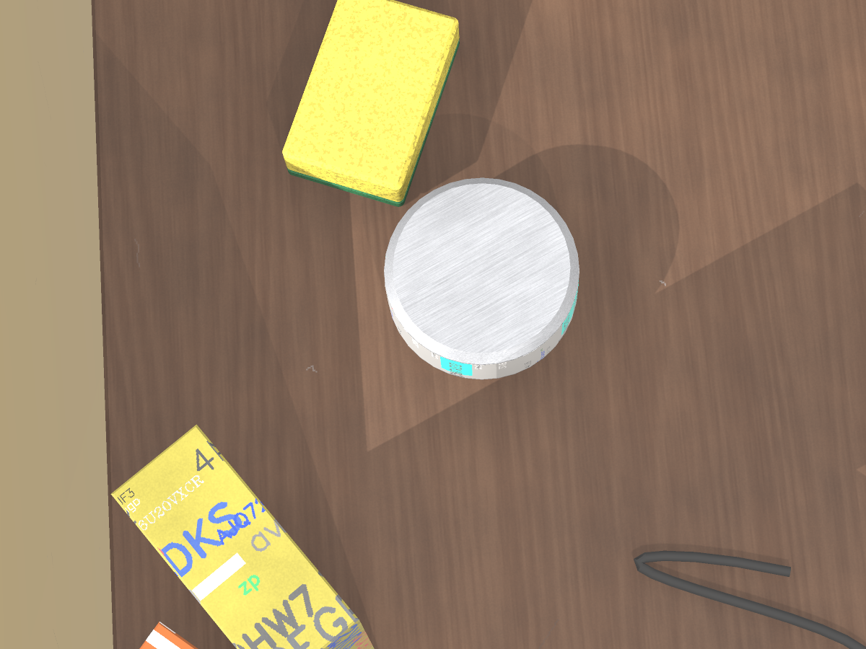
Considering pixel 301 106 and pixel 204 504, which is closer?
pixel 204 504

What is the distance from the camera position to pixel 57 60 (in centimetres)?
146.9

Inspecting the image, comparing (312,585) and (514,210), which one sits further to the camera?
(514,210)

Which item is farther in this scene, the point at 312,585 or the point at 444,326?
the point at 444,326

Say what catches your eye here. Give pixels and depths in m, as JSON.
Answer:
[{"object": "can", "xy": [481, 277], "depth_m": 0.910}]

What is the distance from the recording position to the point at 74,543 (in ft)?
4.558

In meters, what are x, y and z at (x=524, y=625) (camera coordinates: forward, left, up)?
(0.904, -0.039, -0.130)

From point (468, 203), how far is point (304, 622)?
25.4 cm

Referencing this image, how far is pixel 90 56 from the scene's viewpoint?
5.285ft

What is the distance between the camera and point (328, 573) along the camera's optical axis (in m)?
0.913

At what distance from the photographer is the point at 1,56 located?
4.210 feet

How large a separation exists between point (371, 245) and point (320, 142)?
0.053m

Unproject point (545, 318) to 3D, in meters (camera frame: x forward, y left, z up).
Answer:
(0.904, -0.048, 0.003)

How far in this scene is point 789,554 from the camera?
2.980 feet

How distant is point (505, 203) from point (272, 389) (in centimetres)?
13.3

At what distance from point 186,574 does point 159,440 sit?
0.203m

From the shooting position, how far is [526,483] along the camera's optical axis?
3.021 ft

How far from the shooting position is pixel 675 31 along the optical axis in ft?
3.199
